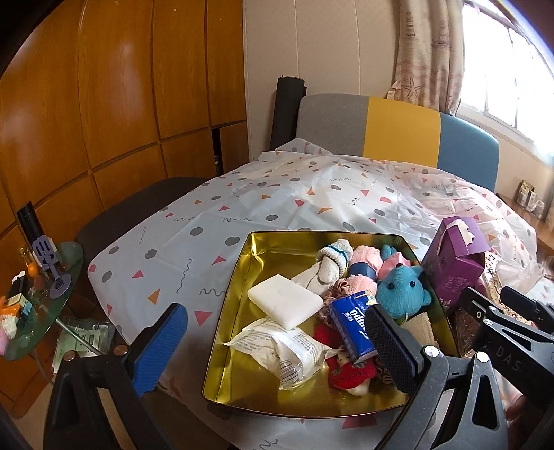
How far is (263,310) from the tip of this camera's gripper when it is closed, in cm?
13.6

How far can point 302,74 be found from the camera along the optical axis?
1.033 metres

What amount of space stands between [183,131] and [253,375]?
115.2cm

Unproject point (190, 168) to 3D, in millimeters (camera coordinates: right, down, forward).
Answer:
(-475, -418, 1086)

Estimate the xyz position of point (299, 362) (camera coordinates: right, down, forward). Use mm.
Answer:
(25, 119, 186)

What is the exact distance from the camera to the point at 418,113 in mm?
699

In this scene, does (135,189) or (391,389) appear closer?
(391,389)

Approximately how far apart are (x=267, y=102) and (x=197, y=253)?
1311 millimetres

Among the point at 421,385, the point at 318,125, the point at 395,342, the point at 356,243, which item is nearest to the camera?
the point at 421,385

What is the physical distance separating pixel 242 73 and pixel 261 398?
5.576 ft

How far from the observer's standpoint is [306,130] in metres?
1.008

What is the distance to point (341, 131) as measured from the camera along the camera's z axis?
0.916 m

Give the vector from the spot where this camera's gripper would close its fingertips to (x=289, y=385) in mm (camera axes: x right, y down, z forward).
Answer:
(14, 106, 43)

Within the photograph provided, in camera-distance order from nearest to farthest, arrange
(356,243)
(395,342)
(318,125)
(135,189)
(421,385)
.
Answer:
(421,385) → (395,342) → (356,243) → (135,189) → (318,125)

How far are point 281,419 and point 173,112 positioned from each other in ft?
3.964

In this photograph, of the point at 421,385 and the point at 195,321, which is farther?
the point at 195,321

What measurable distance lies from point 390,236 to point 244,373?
0.320 metres

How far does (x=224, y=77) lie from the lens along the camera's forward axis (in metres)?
1.042

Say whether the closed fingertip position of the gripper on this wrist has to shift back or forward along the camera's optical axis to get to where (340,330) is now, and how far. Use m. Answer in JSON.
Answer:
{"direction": "forward", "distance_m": 0.072}

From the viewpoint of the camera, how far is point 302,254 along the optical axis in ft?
1.243

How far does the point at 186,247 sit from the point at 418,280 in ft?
1.392

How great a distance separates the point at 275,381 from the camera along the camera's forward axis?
20.3 centimetres

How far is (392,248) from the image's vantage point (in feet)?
1.106

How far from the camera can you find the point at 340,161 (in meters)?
0.820

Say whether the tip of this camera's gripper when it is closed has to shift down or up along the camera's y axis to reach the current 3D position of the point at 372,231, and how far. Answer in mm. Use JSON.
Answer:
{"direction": "up", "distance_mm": 59}

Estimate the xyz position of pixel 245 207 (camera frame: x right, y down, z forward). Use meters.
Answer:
(-0.075, -0.088, 0.533)

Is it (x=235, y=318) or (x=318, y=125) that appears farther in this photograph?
(x=318, y=125)
